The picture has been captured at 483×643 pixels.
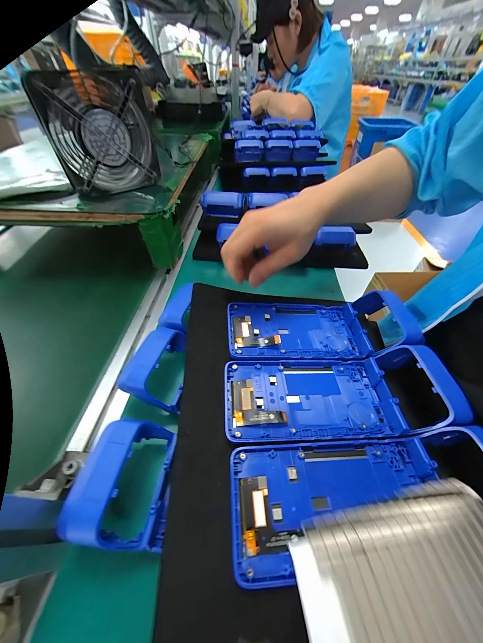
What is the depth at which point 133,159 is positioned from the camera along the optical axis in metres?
0.398

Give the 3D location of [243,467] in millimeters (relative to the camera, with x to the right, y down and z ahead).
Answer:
(1, 121, 189)

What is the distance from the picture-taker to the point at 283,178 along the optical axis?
27.34 inches

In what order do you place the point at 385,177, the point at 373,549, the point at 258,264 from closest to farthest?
1. the point at 373,549
2. the point at 258,264
3. the point at 385,177

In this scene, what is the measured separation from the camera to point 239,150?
27.77 inches

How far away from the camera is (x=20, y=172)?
2.256 feet

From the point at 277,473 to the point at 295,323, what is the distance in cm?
16.8

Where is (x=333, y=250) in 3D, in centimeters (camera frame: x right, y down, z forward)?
(19.0, -14.6, 47.1)

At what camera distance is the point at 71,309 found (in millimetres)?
473

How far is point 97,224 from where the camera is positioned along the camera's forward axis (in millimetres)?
362

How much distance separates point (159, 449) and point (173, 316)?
147 mm

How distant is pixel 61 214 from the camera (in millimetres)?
363

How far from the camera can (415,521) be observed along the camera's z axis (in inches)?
4.80

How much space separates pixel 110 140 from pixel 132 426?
433mm

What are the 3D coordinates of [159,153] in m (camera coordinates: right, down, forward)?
(-0.211, -0.434, 0.588)

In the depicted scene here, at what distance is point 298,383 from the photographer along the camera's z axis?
0.806 feet

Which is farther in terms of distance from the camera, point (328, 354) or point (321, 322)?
point (321, 322)

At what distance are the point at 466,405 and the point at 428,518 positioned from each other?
12.1 cm

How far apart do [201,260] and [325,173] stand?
53.0 cm

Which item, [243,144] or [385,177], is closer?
[385,177]

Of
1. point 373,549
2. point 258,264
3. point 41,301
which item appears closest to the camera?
point 373,549

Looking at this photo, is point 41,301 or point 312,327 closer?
point 312,327

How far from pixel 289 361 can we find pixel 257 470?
10.9 centimetres
